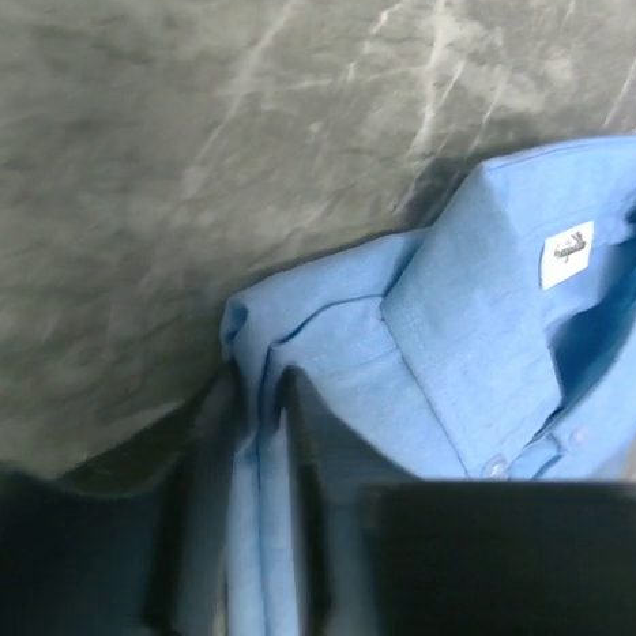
- What's the distance between the gripper's fingertips and the small white neck label (millimetres)? Roughly is fine.
- 123 mm
- Give the horizontal offset in the image from the fingertips to the shirt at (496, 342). Answer in millimetres. Roughly is fine.
- right 75 mm
- Estimate how much forward motion is left before the fingertips draw level with the shirt. Answer in millimetres. Roughly is fine.
- 22 mm
- Give the distance from the end effector fingertips to the small white button at (496, 469). Answer in millimetres. Roughly is fine.
- 109 mm
